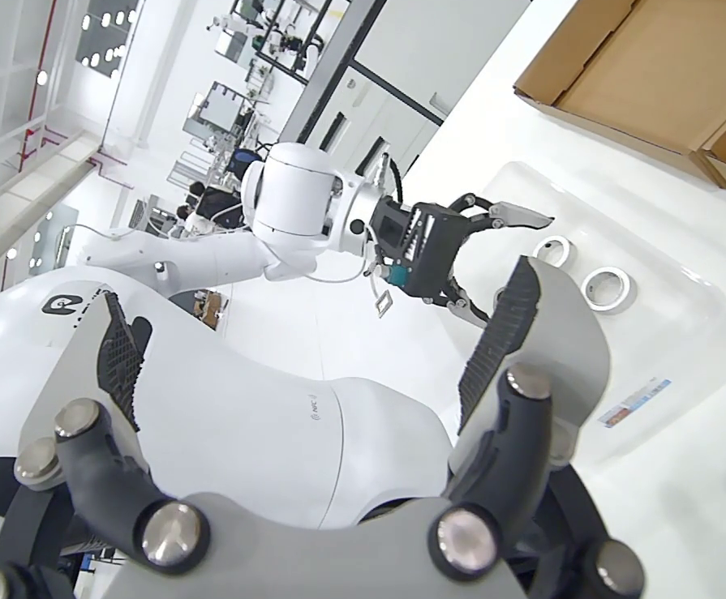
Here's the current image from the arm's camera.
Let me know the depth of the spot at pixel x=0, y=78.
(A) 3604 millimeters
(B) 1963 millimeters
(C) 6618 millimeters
(A)
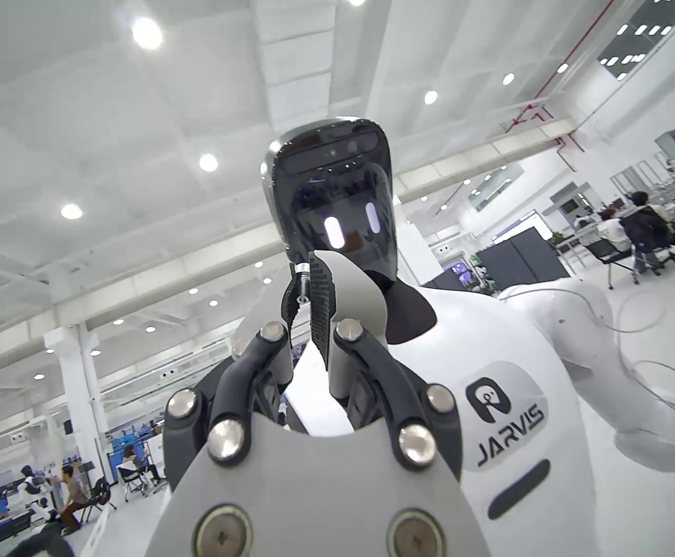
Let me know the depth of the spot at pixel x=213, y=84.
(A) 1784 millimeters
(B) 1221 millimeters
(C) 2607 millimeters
(C)
